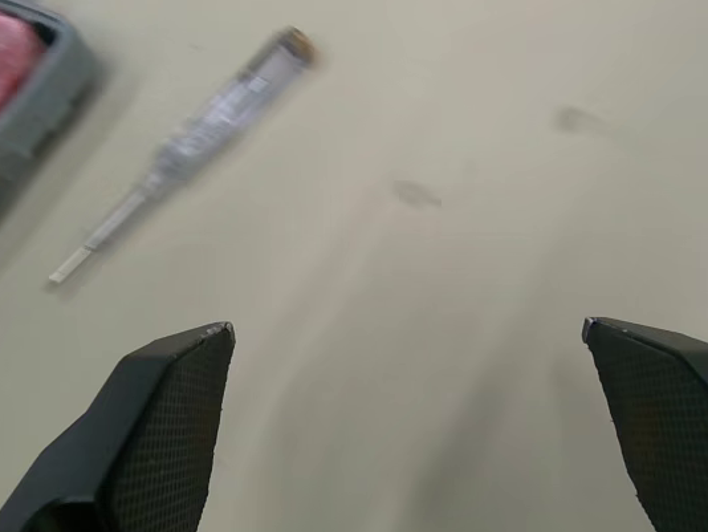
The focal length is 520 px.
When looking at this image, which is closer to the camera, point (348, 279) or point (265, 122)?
point (348, 279)

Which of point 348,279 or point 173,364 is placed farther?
point 348,279

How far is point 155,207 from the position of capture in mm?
192

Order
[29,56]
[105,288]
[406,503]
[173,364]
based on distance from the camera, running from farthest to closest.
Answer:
[29,56], [105,288], [406,503], [173,364]

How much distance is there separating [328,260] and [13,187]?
5.74 inches

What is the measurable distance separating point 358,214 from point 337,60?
6.7 centimetres

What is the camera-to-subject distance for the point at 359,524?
124 mm

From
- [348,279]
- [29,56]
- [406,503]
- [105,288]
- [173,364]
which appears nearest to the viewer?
[173,364]

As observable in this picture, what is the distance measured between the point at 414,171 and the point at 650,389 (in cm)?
10.5

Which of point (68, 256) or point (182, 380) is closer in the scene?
point (182, 380)

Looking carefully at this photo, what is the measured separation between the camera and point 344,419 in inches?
5.44

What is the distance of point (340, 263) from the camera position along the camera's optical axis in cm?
16.1

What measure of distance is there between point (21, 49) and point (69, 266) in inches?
3.56

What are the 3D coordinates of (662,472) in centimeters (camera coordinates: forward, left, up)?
(7.5, -4.6, -3.1)

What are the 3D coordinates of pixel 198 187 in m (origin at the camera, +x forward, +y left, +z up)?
(0.189, 0.056, 0.028)

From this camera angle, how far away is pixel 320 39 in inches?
8.02

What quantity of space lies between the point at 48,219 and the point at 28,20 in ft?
0.290

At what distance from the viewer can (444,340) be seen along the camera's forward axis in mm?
139

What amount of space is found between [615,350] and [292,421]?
8.5cm

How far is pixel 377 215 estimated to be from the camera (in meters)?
0.164

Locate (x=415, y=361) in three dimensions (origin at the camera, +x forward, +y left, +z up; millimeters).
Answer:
(139, -17, -26)

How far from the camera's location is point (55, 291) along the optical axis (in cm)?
18.9

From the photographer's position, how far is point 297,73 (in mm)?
199
